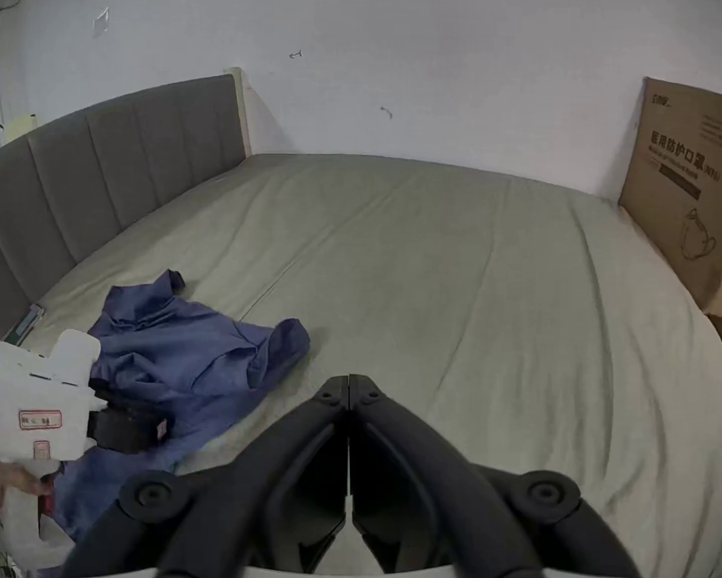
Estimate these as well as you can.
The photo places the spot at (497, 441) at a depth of 23.6 centimeters.
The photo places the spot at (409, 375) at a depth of 29.9 centimeters.
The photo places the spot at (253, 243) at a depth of 49.7 centimeters.
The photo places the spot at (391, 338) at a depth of 33.9 centimeters.
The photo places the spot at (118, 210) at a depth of 54.3 centimeters.
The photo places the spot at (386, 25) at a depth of 62.4 centimeters.
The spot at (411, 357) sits 31.8 centimeters from the camera.
